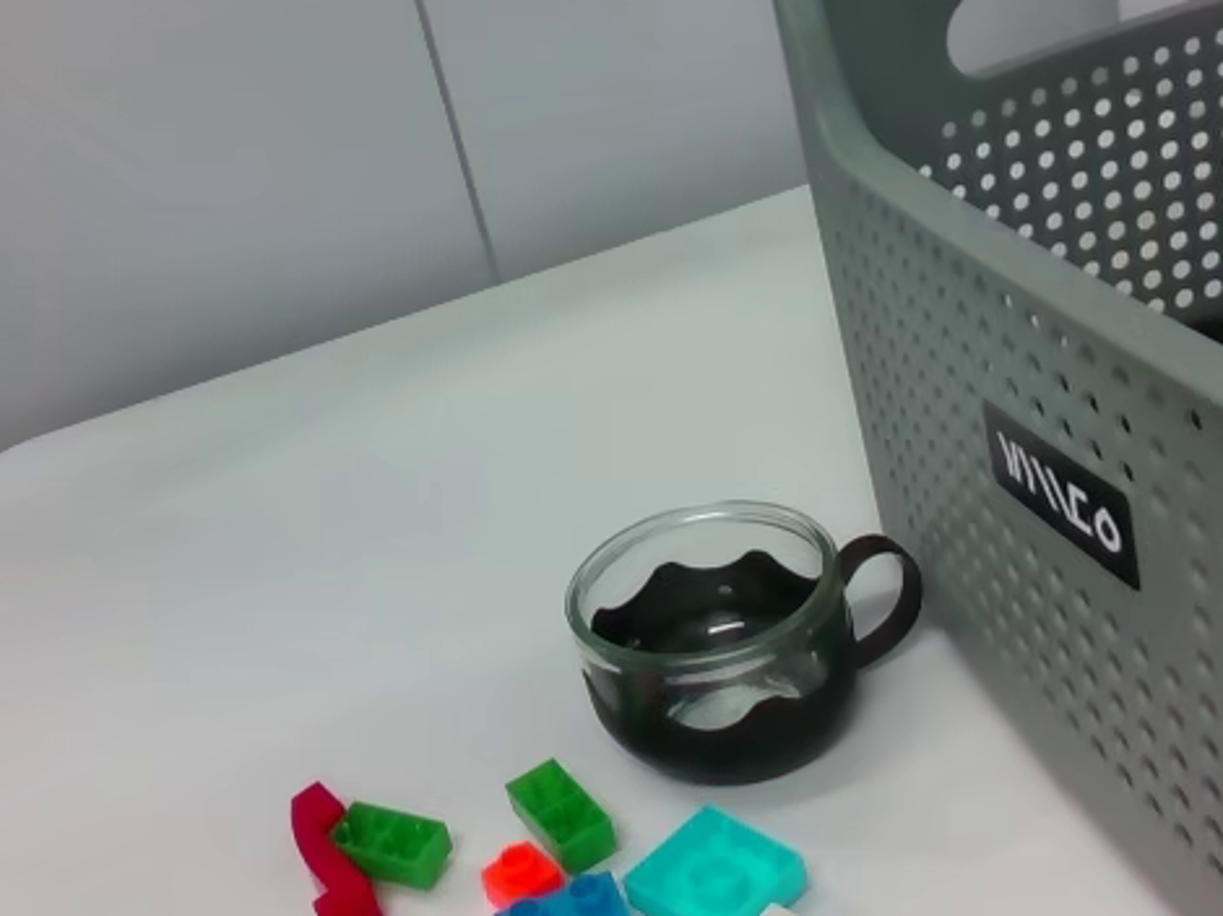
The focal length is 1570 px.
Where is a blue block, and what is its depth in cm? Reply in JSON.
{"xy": [714, 875], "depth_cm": 38.7}
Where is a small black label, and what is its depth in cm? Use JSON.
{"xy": [1034, 472], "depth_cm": 33.5}
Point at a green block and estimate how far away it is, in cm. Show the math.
Location: (565, 818)
Edges: (525, 775), (602, 860)
Apparent span = sqrt((602 - 525)**2 + (860 - 775)**2) = 115 px
Actual span ~ 3.2 cm
Distance = focal length * actual span / apparent span = 1570 * 3.2 / 115 = 43.7 cm
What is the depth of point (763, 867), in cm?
38.5
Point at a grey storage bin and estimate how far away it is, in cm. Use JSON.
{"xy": [1096, 480], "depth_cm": 30.7}
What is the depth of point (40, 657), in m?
0.575
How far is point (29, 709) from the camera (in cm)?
54.7
